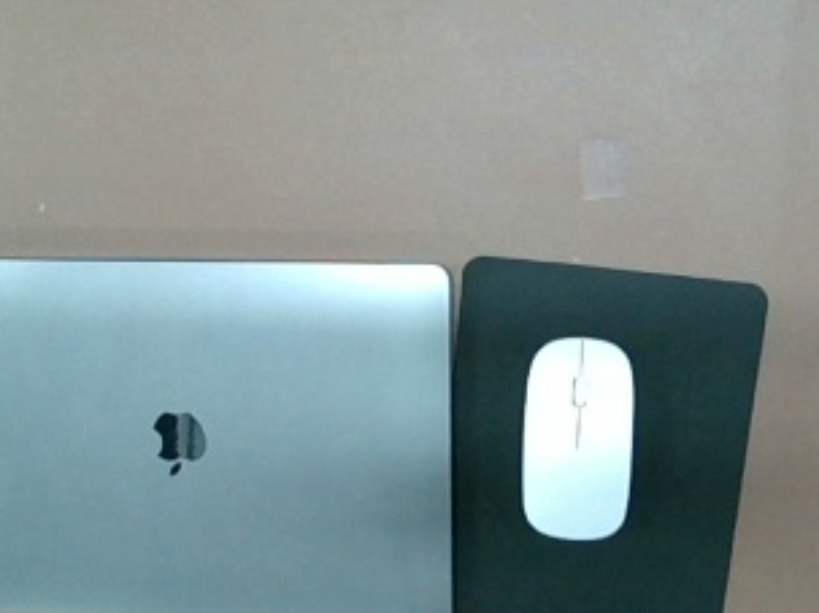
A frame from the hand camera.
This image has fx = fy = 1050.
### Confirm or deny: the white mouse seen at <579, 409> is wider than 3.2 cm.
Yes

